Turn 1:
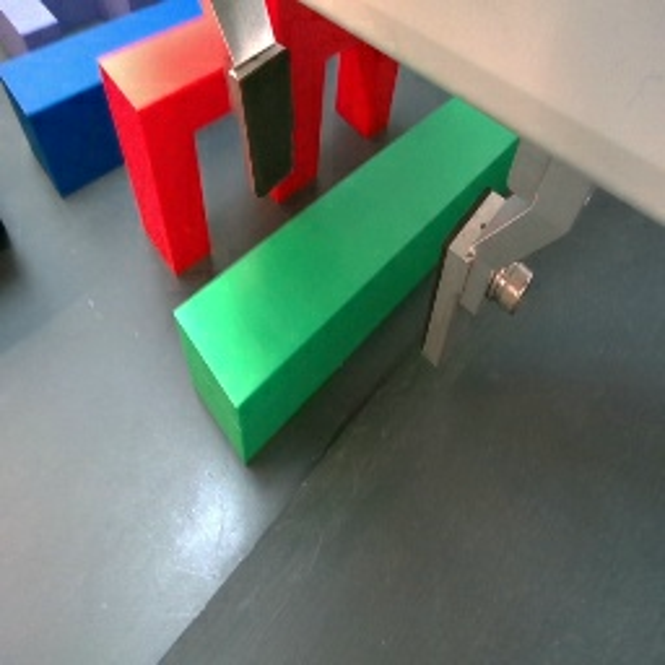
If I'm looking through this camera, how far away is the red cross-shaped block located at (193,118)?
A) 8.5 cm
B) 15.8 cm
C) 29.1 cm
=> B
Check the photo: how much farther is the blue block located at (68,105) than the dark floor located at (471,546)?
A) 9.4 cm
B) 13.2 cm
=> A
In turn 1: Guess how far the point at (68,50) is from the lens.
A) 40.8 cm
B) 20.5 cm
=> B
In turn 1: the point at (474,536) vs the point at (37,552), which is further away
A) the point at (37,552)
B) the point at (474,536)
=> A
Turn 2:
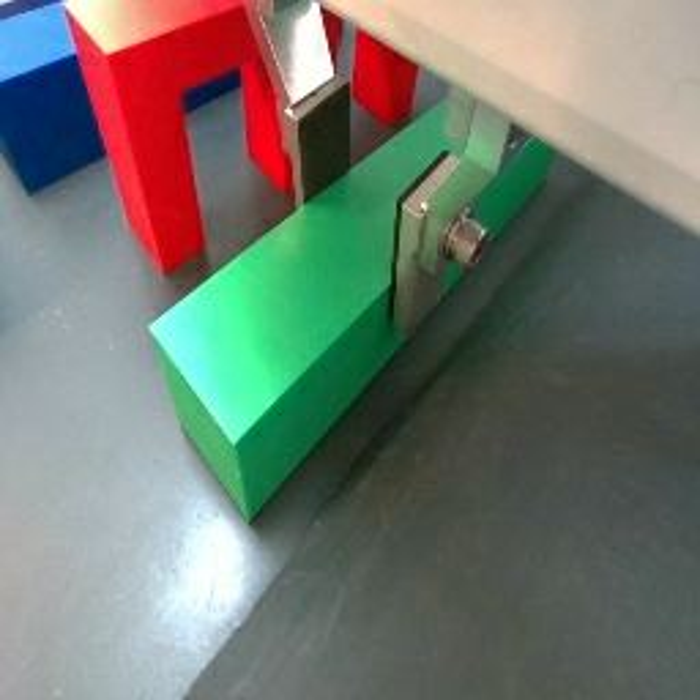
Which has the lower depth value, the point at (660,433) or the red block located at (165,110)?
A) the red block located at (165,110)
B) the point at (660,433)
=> B
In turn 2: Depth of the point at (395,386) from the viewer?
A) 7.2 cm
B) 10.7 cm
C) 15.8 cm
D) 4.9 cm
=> C
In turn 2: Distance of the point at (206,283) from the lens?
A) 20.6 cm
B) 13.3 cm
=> B
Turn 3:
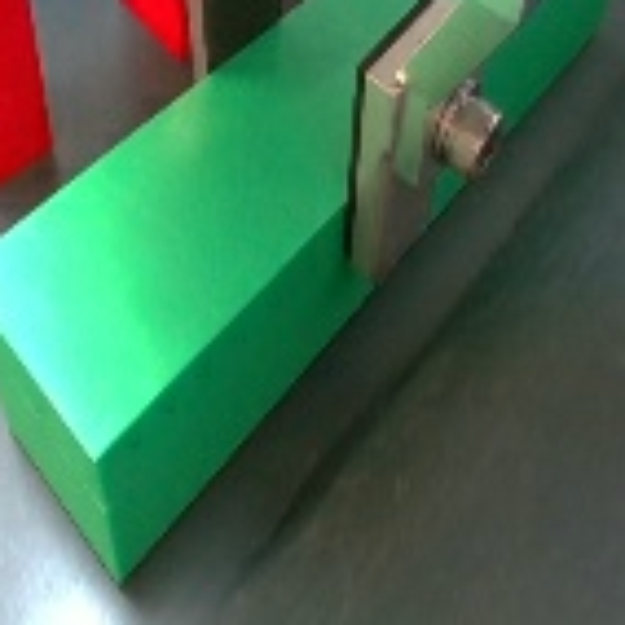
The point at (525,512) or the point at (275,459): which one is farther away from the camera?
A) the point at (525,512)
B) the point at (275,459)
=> B
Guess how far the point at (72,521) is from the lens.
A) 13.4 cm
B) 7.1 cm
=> A
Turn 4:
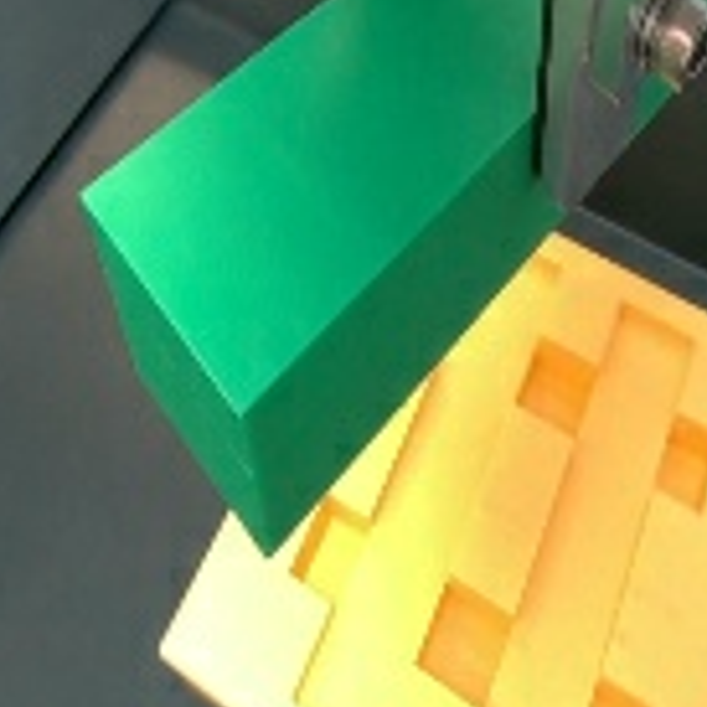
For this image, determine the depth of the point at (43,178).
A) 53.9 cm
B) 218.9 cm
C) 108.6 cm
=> A
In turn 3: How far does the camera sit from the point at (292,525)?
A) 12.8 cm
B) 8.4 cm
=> A
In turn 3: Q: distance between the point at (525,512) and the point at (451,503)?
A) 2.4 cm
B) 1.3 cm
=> B
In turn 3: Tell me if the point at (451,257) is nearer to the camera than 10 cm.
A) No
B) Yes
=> A
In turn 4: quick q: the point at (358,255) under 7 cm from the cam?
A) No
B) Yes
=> A
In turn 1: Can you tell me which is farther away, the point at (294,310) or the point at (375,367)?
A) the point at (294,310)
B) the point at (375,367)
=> B
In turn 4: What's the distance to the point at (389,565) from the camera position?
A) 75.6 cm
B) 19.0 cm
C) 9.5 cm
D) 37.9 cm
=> D
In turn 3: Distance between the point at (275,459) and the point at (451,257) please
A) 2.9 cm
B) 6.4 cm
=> B
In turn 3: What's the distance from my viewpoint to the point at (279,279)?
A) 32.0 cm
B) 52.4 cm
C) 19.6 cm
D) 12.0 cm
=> D
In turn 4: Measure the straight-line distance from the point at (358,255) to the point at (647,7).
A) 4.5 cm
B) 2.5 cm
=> A
